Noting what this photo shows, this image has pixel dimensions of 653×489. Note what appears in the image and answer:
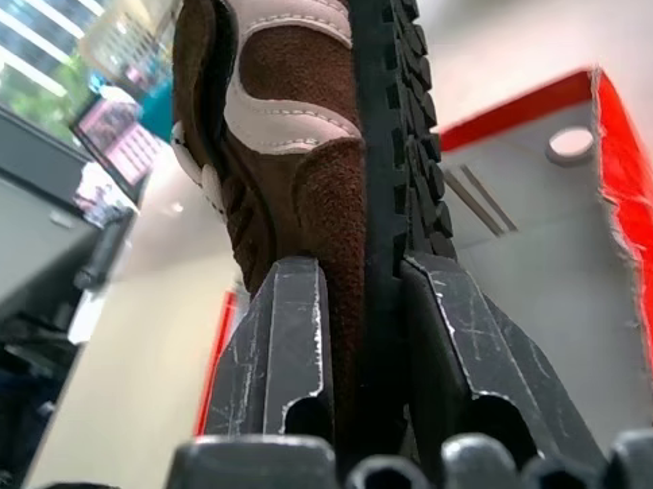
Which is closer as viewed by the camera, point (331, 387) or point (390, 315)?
point (331, 387)

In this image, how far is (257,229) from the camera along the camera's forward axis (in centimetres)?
11.5

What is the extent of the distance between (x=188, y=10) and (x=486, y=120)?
0.429ft

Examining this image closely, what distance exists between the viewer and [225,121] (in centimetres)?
11.4

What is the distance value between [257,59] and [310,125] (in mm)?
21

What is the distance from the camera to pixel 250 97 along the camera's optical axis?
4.40 inches

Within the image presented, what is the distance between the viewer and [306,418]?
62 mm

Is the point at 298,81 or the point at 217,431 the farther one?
the point at 298,81

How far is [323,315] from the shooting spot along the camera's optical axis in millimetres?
75

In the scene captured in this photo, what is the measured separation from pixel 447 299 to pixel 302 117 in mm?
50

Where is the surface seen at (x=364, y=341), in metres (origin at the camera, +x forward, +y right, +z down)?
(0.090, 0.006, 0.016)

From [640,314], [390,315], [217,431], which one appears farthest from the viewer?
[640,314]

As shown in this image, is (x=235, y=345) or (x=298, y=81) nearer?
(x=235, y=345)

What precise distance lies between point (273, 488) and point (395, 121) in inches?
3.08

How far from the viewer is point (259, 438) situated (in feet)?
0.184

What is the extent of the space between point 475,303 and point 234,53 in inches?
2.89

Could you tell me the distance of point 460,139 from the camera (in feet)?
0.743

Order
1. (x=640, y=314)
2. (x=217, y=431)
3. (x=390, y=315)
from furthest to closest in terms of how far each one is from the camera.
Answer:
(x=640, y=314) → (x=390, y=315) → (x=217, y=431)

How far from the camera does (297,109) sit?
10.8 centimetres

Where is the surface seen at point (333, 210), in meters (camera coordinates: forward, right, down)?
(0.100, 0.001, -0.006)

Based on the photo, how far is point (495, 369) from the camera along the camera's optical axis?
2.60 inches

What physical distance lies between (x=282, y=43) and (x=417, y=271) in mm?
59

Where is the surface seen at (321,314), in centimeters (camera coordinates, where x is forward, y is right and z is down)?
(7.5, -0.1, 1.0)
